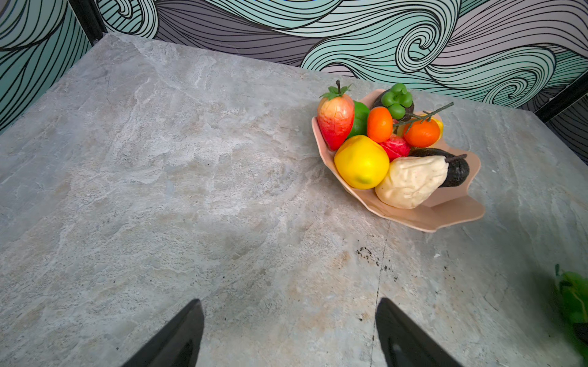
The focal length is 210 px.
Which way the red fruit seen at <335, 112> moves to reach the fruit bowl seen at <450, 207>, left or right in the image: right.
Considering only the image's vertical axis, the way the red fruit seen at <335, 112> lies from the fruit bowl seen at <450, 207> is up.
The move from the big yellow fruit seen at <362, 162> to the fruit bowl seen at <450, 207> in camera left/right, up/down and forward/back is 0.128 m right, 0.053 m down and 0.026 m forward.
